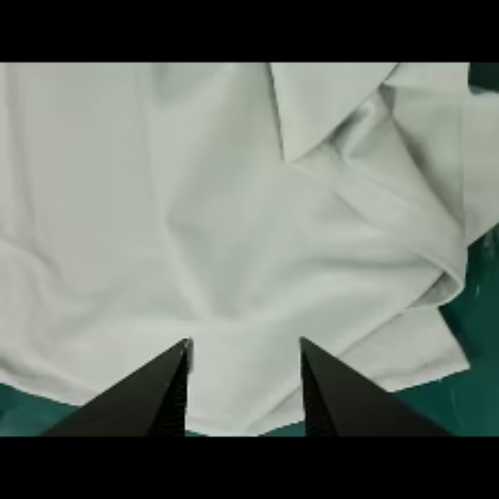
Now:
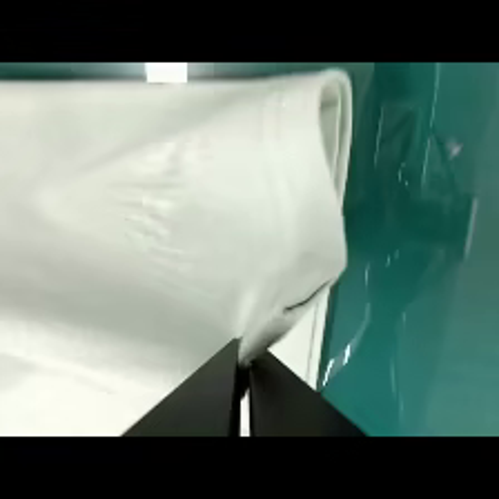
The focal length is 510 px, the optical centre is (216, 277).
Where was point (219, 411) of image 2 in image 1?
on the gripper
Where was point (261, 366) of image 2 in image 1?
on the gripper
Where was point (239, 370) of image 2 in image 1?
on the gripper
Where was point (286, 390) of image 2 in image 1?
on the gripper
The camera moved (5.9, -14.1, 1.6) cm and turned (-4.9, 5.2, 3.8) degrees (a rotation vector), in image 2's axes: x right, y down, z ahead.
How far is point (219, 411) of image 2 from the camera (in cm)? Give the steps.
Same point in image 1: it moves with the camera, so can't triangulate
Estimated depth ≈ 11.5 cm
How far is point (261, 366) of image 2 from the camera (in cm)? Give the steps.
Same point in image 1: it moves with the camera, so can't triangulate
Estimated depth ≈ 14.1 cm
